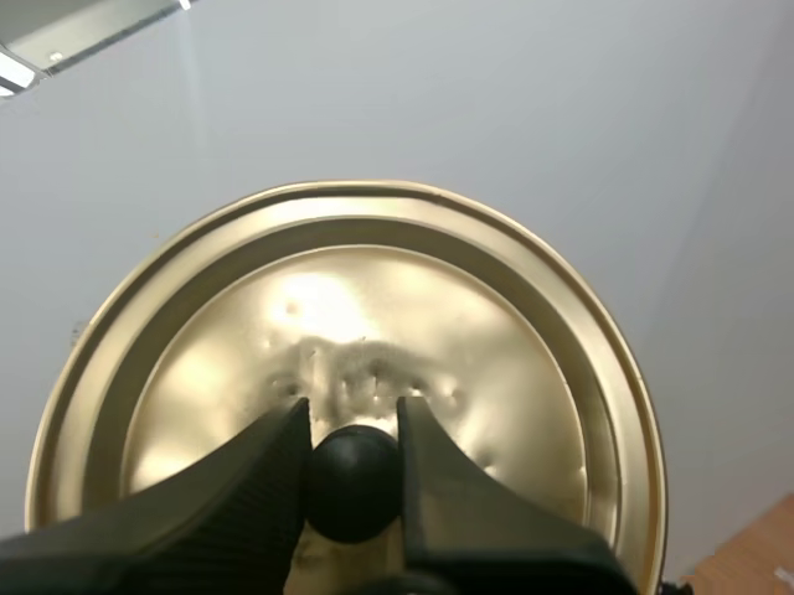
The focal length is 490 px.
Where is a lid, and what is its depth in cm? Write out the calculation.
Location: (351, 296)
Edges: (81, 340), (648, 400)
Apparent span = sqrt((648 - 81)^2 + (400 - 340)^2) = 570 px
True span: about 16.6 cm
Depth = focal length * true span / apparent span = 490 * 16.6 / 570 = 14.3 cm
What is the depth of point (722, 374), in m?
0.547
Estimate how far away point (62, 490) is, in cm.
13.3
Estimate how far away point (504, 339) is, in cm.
15.3
